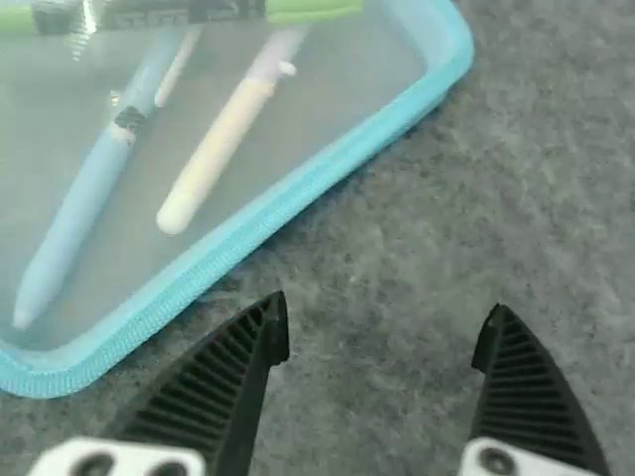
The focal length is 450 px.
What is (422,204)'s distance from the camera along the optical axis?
187 mm

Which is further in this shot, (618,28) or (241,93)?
(618,28)

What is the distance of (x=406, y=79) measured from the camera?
0.20 m

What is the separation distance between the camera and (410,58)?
7.75 inches

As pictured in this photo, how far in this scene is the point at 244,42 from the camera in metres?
0.18

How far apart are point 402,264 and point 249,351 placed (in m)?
0.09

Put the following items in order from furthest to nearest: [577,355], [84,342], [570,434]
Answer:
[577,355] > [84,342] > [570,434]

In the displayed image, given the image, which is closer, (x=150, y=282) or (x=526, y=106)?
(x=150, y=282)

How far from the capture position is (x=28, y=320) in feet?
0.51

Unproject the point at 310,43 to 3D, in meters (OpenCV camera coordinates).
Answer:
(-0.007, -0.082, 0.189)

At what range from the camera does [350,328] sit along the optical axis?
0.571 ft

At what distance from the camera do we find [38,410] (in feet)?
0.50

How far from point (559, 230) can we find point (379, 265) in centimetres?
8.4

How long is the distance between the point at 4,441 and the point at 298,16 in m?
0.19

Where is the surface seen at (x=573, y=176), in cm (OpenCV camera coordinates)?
(11.2, -2.8, 20.3)

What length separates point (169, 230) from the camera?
16.8 cm

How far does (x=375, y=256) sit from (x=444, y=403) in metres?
0.06

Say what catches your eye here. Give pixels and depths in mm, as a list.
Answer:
- cream pen (213, 160): 175 mm
- blue pen (80, 212): 163 mm
